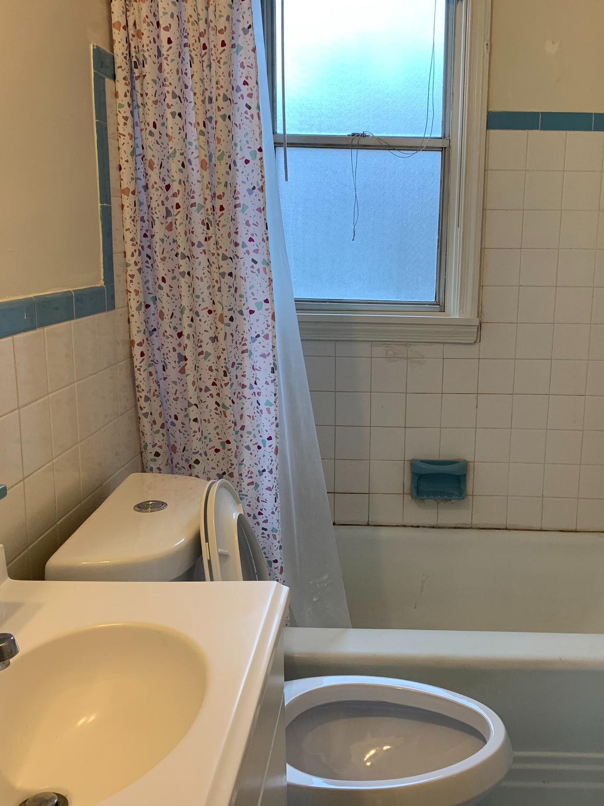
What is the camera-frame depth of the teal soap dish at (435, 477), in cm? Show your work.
Edges: (410, 479), (466, 479)
Real size parallel to the image plane ≈ 17.6 cm
Apparent size = 466 - 410 = 56 px
Focal length ≈ 810 px
Distance from the camera = focal length * real size / apparent size = 810 * 17.6 / 56 = 254.6 cm
